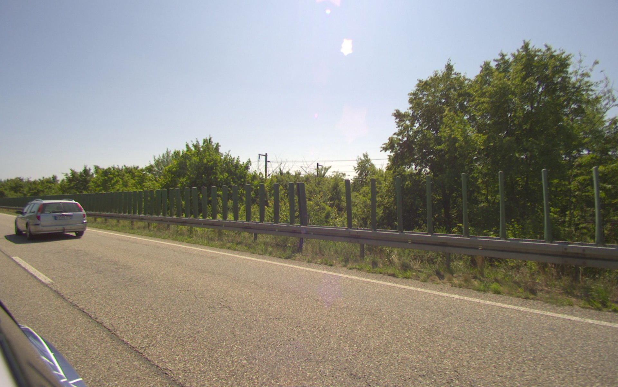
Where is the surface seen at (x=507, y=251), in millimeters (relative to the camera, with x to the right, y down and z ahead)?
(3501, 988, 5532)

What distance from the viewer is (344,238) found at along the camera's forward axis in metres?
7.70

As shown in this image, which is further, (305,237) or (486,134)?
(486,134)

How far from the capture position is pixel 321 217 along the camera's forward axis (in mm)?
15771

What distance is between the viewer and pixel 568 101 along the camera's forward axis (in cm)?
972

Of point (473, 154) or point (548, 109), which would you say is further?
point (473, 154)

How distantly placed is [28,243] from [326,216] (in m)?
12.2

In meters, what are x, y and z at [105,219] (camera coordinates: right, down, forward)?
(-6.81, 0.90, 11.01)

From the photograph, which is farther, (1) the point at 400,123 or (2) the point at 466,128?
(1) the point at 400,123

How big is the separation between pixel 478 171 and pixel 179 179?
66.9ft

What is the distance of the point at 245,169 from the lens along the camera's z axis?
23.7 metres

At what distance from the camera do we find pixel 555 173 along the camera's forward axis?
10.2 m

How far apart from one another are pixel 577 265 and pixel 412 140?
904cm

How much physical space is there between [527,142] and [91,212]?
1394 cm

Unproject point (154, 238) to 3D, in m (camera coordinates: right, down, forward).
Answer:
(-5.85, 1.73, 12.50)

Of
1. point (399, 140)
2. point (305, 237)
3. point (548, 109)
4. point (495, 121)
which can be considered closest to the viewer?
point (305, 237)

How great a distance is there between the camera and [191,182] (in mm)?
21649

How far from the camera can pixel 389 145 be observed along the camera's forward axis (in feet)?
43.0

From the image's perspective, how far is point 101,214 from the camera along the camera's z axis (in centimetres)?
1106

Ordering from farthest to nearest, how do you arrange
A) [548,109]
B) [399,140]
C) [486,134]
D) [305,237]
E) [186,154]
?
[186,154], [399,140], [486,134], [548,109], [305,237]

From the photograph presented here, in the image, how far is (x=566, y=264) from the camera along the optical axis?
205 inches

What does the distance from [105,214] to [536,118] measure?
1423 cm

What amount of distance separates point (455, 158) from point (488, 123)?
5.52 feet
